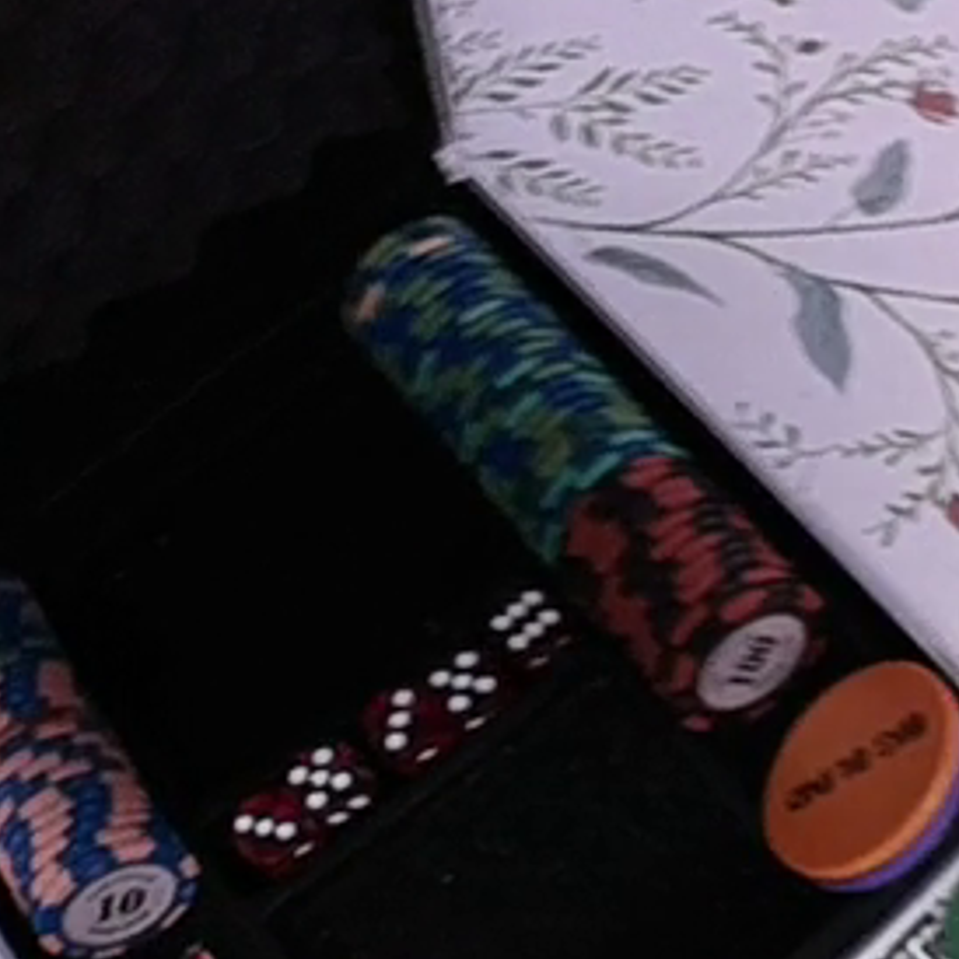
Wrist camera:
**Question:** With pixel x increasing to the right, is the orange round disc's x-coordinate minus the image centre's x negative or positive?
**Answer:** Positive.

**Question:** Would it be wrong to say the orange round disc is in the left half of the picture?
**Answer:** Yes.

